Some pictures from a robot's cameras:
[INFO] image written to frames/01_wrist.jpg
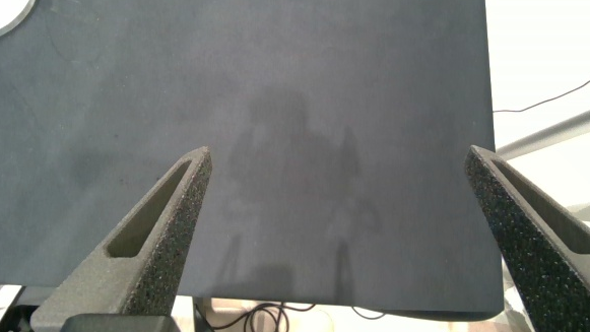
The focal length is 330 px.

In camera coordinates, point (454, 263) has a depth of 13.4 inches.
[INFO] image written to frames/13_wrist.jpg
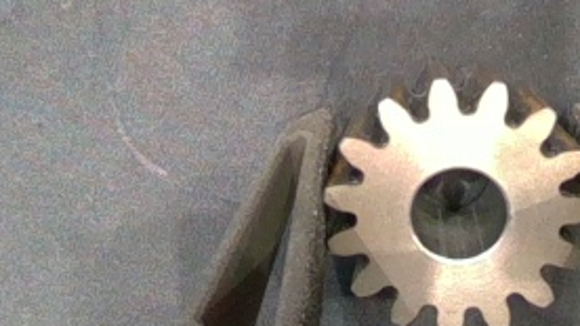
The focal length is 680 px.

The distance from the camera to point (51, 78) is 5.4 inches.
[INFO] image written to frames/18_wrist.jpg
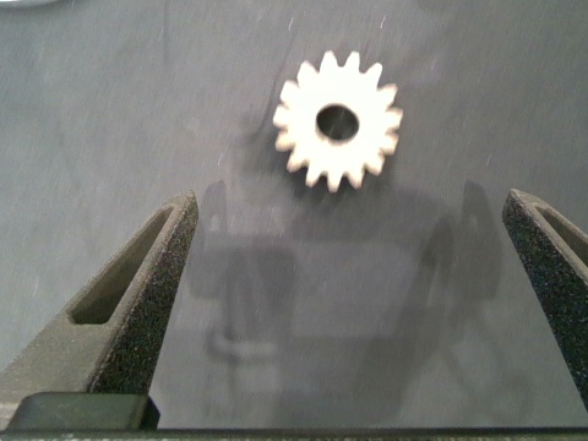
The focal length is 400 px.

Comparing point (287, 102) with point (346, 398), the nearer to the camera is point (287, 102).
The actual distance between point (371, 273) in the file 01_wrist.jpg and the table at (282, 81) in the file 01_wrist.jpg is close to 8.9 inches.
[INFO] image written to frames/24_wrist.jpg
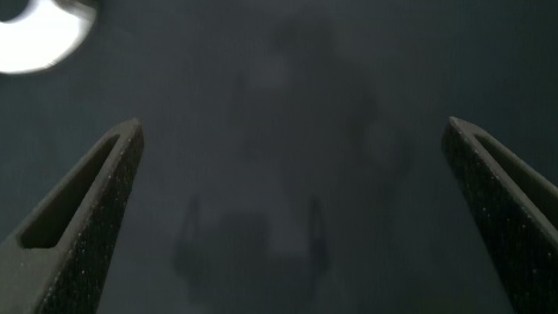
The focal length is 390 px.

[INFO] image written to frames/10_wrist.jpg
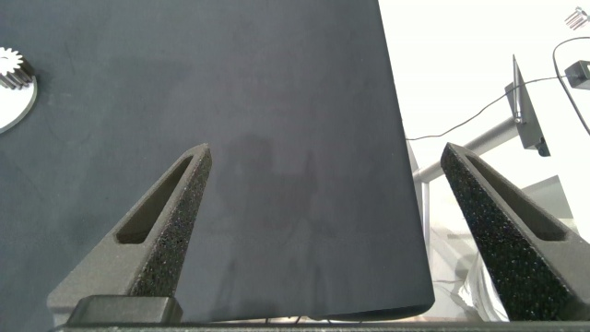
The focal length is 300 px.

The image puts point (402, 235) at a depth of 16.3 inches.
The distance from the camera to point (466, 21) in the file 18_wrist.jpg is 5.7 inches.
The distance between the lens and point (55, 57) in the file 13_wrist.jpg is 5.4 inches.
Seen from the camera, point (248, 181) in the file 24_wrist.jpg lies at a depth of 13.7 inches.
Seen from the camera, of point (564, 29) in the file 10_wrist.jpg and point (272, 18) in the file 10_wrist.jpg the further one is point (564, 29) in the file 10_wrist.jpg.
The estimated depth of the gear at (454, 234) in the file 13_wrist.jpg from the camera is 4.4 inches.
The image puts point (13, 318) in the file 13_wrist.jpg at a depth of 6.0 inches.
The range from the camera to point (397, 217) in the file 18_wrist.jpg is 6.5 inches.
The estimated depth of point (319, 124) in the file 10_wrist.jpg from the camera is 17.8 inches.
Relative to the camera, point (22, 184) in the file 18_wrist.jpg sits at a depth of 6.8 inches.
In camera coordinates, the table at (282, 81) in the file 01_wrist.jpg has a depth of 14.4 inches.
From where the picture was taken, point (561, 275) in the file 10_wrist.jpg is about 2.7 inches away.
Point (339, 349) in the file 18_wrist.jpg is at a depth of 7.1 inches.
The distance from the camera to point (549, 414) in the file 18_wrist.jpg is 7.2 inches.
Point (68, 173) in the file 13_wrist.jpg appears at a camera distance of 5.6 inches.
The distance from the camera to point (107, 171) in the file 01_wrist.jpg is 12.5 inches.
